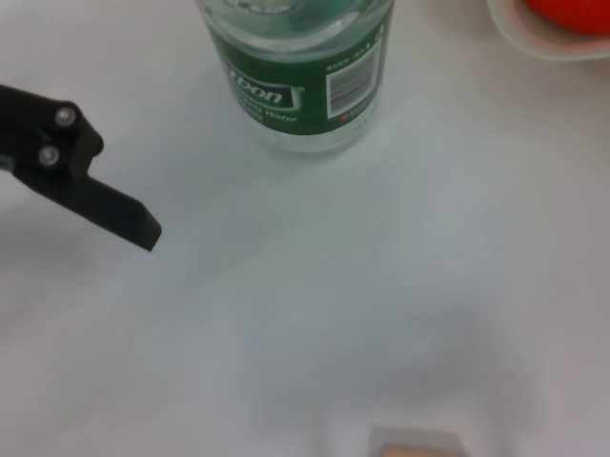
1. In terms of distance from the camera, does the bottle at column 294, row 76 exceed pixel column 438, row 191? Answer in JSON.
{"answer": false}
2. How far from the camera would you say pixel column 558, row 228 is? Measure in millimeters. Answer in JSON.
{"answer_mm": 231}
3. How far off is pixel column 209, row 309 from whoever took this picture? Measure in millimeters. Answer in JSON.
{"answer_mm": 229}
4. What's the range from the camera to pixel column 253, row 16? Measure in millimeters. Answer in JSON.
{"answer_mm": 148}
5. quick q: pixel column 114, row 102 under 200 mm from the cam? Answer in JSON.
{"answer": false}
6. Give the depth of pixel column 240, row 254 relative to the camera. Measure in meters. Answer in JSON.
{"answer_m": 0.234}
